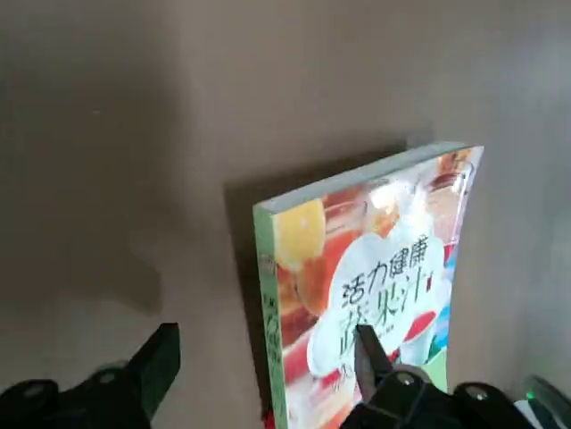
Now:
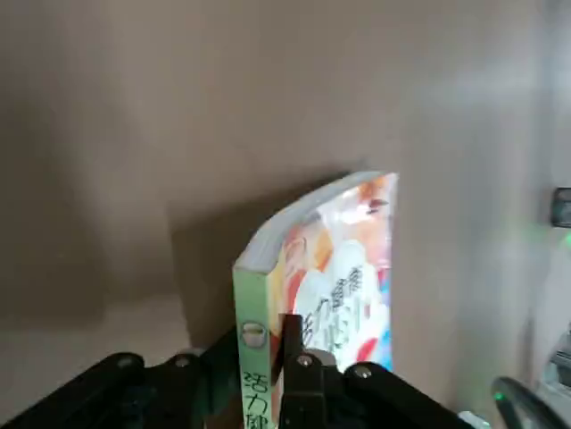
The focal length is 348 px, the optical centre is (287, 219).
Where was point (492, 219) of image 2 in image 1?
out of view
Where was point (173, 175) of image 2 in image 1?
[266, 117]
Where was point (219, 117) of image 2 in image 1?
[309, 66]
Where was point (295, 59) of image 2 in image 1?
[383, 13]
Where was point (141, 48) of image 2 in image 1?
out of view
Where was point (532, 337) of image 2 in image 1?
out of view
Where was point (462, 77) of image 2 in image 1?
[556, 41]
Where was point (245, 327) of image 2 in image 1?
moved
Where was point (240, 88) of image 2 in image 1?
[330, 39]
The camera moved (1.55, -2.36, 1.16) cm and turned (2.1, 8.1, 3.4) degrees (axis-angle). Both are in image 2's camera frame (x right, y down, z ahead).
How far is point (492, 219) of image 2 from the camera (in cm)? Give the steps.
Match in image 1: out of view, so can't triangulate
Depth by eye ≈ 46.4 cm
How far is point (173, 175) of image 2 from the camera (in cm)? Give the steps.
Match in image 1: (266, 117)
Lens distortion: small
With the camera's turn undone = (266, 117) rotated by (-2.1, -8.1, -3.4) degrees = (211, 132)
Parallax in y = 132 − 175 = -43 px
Pixels from centre = 132 − 219 = -87 px
Depth = (focal length × move down − pixels from centre × move ahead) ÷ parallax = (348 × (-2.36) − (-87) × 1.16) ÷ (-43) = (-821.28 − (-100.92)) ÷ (-43) = -720.36 ÷ (-43) = 16.8 cm
